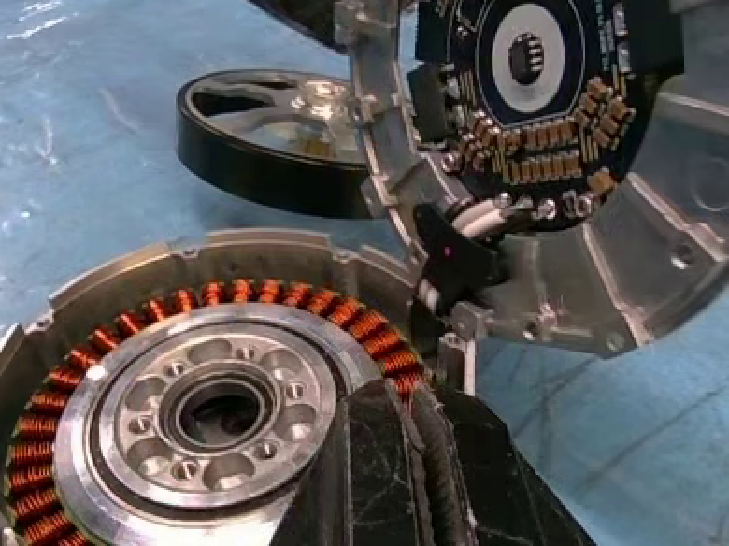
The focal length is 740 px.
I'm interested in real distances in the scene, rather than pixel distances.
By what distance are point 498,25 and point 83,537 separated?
106 millimetres

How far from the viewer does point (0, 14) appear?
39.8 cm

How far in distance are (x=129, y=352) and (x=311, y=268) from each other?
0.043m

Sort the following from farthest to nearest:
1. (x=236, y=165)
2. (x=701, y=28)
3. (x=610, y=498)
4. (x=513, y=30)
(x=236, y=165)
(x=610, y=498)
(x=513, y=30)
(x=701, y=28)

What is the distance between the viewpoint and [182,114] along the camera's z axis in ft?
0.671

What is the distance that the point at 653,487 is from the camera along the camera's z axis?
5.67 inches

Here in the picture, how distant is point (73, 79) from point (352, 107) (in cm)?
21.2

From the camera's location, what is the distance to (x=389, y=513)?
6.7 cm

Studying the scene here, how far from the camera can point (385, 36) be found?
0.141 metres

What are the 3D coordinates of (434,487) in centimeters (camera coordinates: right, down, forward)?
(0.7, 2.2, 7.4)

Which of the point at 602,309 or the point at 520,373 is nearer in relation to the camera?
the point at 602,309

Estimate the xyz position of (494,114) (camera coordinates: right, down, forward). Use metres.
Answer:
(0.022, -0.026, 0.128)

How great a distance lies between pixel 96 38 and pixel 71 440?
0.910 ft

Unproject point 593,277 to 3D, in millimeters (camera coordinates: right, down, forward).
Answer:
(33, 1, 110)

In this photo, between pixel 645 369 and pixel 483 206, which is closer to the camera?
pixel 483 206

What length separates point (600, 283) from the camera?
109 mm

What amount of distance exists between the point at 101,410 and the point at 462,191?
0.253ft

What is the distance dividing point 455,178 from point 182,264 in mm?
63

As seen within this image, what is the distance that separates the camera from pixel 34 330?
0.145 metres

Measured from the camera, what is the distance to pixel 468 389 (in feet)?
0.423

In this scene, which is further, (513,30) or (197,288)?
(197,288)

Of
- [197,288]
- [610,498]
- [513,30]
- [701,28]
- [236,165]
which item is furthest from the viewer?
[236,165]

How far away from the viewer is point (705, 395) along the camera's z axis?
0.161m
